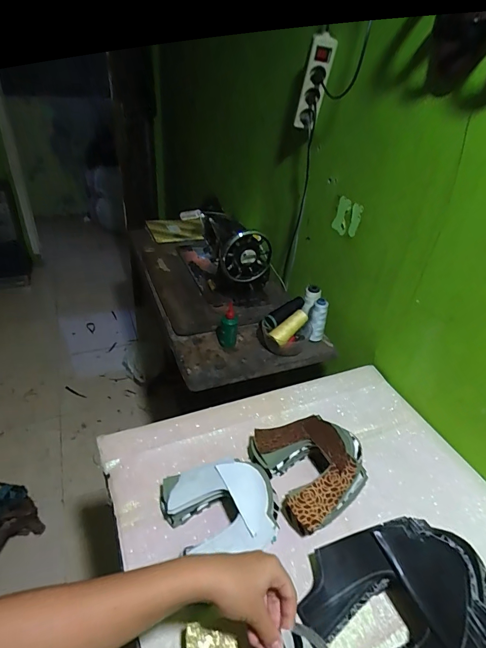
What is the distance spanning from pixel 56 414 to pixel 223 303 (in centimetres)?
103.1

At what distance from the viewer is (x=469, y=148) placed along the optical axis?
558 millimetres

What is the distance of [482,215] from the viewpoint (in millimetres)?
570

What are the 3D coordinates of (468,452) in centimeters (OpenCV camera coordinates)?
(41.1, 23.4, 68.3)

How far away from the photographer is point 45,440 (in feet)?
4.845

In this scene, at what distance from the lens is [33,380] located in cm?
178.6

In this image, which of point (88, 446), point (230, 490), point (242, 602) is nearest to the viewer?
point (242, 602)

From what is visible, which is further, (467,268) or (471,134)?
(467,268)

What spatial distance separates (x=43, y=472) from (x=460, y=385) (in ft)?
4.502

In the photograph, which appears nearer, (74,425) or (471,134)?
(471,134)

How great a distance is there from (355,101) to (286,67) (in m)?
0.236

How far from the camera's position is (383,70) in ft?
2.162

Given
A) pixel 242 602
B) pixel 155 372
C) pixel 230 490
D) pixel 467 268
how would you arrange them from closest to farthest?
pixel 242 602 → pixel 230 490 → pixel 467 268 → pixel 155 372

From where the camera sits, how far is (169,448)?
26.26 inches

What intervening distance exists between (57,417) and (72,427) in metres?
0.091

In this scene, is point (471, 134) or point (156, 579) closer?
point (156, 579)

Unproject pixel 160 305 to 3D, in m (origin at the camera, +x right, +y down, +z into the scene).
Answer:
(-0.221, -0.051, 1.003)

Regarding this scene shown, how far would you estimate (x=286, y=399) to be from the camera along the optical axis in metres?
0.772

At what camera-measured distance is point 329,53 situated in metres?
0.741

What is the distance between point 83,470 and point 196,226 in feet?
3.229

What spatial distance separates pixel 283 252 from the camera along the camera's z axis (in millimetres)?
1140

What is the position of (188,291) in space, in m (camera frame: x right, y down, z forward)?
(-0.155, -0.093, 1.064)

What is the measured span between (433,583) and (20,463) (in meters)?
1.414
